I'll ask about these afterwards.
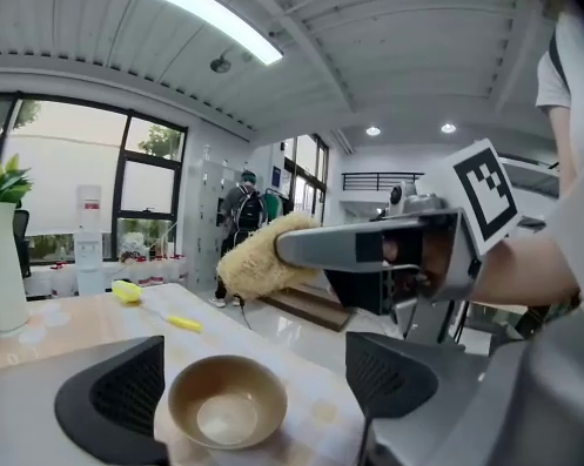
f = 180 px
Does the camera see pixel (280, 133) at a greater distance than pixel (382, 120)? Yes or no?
Yes.
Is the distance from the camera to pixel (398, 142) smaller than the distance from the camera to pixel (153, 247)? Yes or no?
No.
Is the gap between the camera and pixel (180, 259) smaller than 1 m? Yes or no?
No.
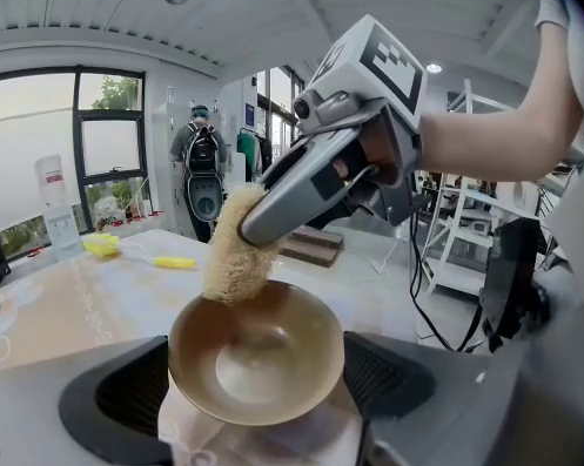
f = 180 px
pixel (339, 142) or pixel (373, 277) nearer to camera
Pixel (339, 142).
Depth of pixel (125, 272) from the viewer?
0.20 m.
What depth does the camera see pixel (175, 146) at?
1.72 m.
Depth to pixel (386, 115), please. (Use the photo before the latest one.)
2.14 m.
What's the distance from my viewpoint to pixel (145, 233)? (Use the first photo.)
2.06 m.
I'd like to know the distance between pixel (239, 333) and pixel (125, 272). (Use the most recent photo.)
0.23 m.
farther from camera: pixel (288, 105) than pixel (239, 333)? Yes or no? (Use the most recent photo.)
Yes.
